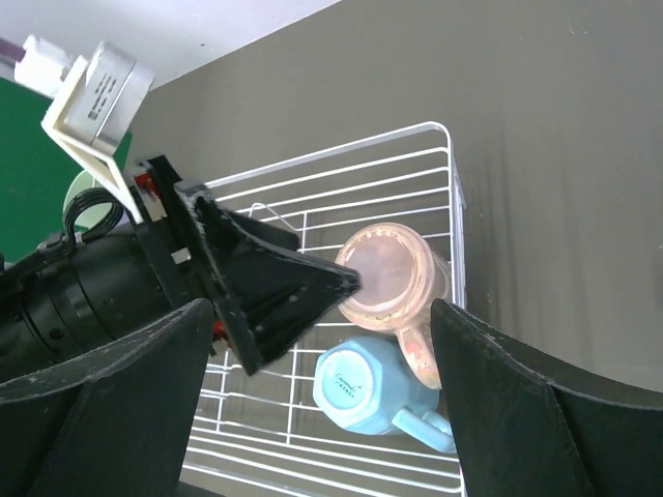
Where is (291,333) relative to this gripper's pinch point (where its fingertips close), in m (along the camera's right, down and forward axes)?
(-0.018, 0.024, 0.071)

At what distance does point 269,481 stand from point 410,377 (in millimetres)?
265

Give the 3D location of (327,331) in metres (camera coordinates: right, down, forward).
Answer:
(-0.004, 0.093, 0.474)

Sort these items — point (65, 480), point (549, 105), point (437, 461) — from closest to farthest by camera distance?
1. point (65, 480)
2. point (437, 461)
3. point (549, 105)

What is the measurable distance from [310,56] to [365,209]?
29.0 centimetres

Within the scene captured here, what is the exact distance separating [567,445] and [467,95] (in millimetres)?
461

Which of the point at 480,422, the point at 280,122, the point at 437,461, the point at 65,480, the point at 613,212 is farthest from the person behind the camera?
the point at 280,122

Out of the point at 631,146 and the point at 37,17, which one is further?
the point at 37,17

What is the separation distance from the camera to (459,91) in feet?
1.525

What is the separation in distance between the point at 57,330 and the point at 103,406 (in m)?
0.139

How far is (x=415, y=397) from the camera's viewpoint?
31.3 cm

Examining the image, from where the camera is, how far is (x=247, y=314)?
20.2cm

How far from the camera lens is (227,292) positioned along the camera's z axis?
0.626 feet

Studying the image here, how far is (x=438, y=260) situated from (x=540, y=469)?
9.79 inches

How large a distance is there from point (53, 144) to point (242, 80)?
14.84 inches

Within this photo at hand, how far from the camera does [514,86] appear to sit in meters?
0.431

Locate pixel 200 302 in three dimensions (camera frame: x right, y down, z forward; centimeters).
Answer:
(-4.4, 1.7, 13.7)

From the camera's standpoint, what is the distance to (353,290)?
0.793 feet

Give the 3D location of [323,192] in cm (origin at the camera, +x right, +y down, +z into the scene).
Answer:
(-1.0, -7.8, 53.2)

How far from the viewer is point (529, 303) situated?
1.212ft

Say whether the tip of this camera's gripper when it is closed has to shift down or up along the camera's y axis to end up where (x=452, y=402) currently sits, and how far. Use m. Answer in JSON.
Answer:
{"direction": "down", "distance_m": 0.026}

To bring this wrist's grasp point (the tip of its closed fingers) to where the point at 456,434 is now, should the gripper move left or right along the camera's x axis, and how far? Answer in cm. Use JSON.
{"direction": "right", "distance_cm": 4.0}

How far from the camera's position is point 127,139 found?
0.848 meters

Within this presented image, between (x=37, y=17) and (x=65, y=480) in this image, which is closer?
(x=65, y=480)

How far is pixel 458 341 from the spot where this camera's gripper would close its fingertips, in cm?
5.2

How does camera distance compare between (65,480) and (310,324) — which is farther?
(310,324)

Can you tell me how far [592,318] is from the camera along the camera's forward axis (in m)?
0.341
